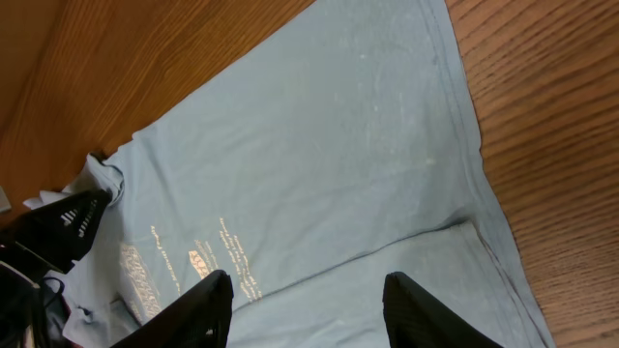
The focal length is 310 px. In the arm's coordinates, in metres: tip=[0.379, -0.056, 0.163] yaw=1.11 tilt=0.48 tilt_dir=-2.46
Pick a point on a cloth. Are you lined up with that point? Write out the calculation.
Cloth: at (308, 164)
Going straight down, the gripper lands at: (402, 172)
Gap right in the picture ~ -0.082 m
Gap up in the picture ~ -0.003 m
Picture right, in the arm's axes = (cos(yaw), sin(yaw)) = (cos(1.11), sin(1.11)) = (0.445, 0.896)
Picture up, in the arm's axes = (-sin(yaw), cos(yaw)) = (-0.896, 0.445)
Move = gap right * picture right + gap up * picture up = -0.082 * (0.445, 0.896) + (-0.003) * (-0.896, 0.445) = (-0.034, -0.075) m
Target = tip + move = (0.379, -0.056) + (-0.034, -0.075) = (0.345, -0.131) m
Distance to move = sqrt((-0.034)**2 + (-0.075)**2) = 0.082 m
Lined up (within 0.02 m)? 0.082 >= 0.02, so no
